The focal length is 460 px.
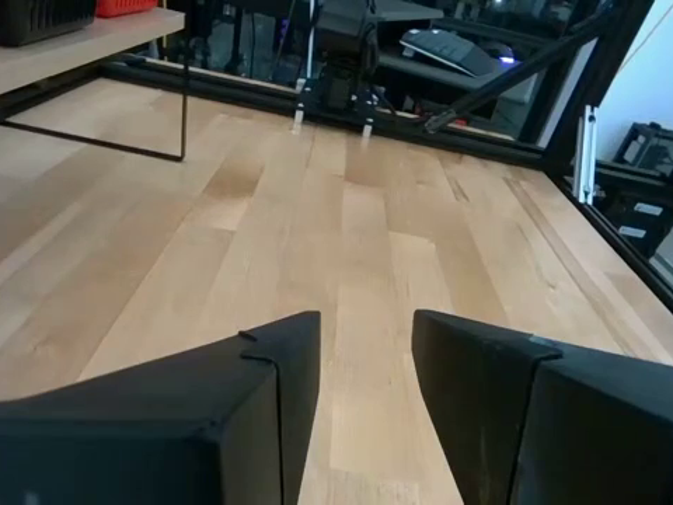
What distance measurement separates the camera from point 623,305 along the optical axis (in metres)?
0.435

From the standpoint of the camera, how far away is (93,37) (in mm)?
276

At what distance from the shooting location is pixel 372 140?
69.6 cm

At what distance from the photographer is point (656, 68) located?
1821 millimetres

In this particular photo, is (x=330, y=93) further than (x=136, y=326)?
Yes

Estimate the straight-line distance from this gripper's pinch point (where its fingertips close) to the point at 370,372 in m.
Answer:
0.184

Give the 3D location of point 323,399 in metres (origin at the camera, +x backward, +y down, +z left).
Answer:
(-0.258, 0.084, 0.008)

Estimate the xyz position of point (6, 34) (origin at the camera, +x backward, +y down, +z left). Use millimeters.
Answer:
(-223, -110, 166)

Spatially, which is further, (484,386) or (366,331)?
(366,331)

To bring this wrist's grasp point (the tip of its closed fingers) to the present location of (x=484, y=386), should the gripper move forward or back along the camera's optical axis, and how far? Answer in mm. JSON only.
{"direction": "back", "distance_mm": 38}

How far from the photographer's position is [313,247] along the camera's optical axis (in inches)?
15.68

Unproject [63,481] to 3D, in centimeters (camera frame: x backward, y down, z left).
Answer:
(-3.6, 1.9, 2.2)

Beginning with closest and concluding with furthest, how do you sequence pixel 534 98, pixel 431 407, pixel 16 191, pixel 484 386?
pixel 484 386 < pixel 431 407 < pixel 16 191 < pixel 534 98

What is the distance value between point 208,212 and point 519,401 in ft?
1.237

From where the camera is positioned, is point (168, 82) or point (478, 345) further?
point (168, 82)

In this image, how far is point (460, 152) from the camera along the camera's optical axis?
726 mm

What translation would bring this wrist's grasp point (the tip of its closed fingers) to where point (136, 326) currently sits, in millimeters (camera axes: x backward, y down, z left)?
(-164, 25, 129)

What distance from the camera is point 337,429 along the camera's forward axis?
9.55 inches

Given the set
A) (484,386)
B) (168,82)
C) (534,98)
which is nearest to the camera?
(484,386)

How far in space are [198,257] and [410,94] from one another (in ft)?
2.063

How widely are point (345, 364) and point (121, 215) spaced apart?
0.229 m

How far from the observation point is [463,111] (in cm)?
69.8

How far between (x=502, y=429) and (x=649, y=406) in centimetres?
2.6

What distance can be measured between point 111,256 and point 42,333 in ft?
0.280

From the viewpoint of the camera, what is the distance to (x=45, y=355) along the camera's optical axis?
0.239 metres

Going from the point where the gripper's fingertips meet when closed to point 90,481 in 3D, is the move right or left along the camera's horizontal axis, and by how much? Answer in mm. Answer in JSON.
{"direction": "left", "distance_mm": 27}

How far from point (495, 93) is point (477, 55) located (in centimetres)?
27.2
